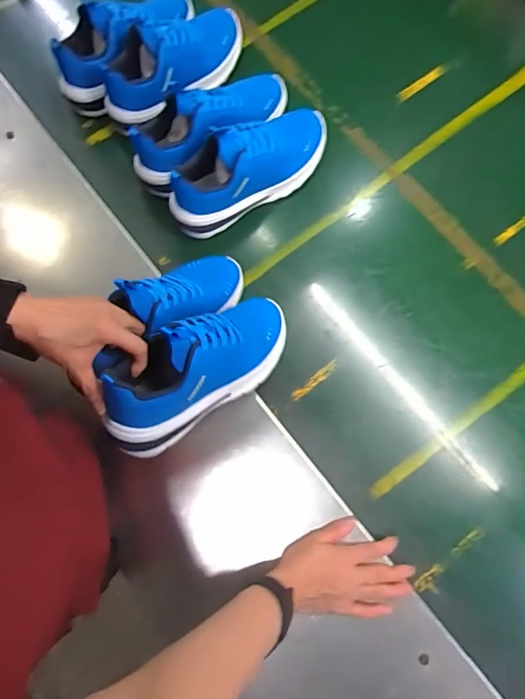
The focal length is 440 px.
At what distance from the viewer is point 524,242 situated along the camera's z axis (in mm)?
699

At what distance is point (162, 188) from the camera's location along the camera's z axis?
644mm

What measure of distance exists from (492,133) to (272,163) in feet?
1.216

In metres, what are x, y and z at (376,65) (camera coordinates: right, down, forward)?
(0.215, -0.538, 0.835)

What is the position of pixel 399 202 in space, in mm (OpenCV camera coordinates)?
(206, -222, 664)

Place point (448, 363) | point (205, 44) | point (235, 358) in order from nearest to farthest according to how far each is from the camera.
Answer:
1. point (235, 358)
2. point (448, 363)
3. point (205, 44)

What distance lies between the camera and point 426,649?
516mm

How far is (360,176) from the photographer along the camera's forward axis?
693mm

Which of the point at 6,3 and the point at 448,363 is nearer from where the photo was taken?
the point at 448,363

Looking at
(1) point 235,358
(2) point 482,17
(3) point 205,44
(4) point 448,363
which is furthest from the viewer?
(2) point 482,17

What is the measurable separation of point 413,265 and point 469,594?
44.0 cm

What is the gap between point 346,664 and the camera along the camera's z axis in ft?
1.734

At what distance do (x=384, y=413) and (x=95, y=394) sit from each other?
0.374 m

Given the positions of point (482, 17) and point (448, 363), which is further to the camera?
point (482, 17)

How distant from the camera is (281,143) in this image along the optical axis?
62.3 cm

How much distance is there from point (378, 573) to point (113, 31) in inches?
31.82

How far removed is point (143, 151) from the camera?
59.6 cm

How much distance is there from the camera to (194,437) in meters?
0.598

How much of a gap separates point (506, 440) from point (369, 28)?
76.0 centimetres

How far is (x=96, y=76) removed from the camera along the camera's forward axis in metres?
0.657

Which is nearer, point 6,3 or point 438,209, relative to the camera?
point 438,209

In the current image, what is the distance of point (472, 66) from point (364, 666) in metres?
0.962

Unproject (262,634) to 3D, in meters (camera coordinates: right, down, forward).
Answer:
(0.000, 0.269, 0.416)
